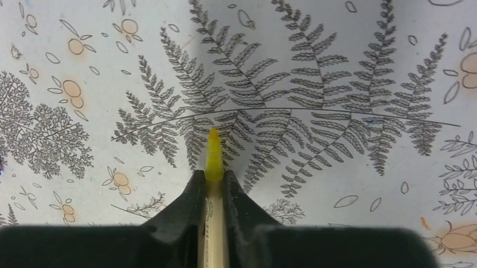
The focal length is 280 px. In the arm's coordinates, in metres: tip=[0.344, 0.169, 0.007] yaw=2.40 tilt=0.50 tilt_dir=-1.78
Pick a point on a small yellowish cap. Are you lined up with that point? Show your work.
Small yellowish cap: pixel (214, 158)
Where the gripper would land: (214, 176)
Offset right in the image ≈ 0.002 m
Offset up in the image ≈ 0.014 m
Image right, in the arm's axes = (cos(yaw), sin(yaw)) = (cos(2.40), sin(2.40)) = (-0.737, 0.675)
Image up, in the arm's axes = (-sin(yaw), cos(yaw)) = (-0.675, -0.737)
Move = offset right · image right + offset up · image up = 0.002 · (-0.737, 0.675) + 0.014 · (-0.675, -0.737) = (-0.011, -0.009) m
Target = tip + move = (0.344, 0.169) + (-0.011, -0.009) = (0.333, 0.160) m
Length of the move = √((-0.011)² + (-0.009)²) = 0.014 m
Lined up (within 0.02 m)? 0.014 < 0.02, so yes
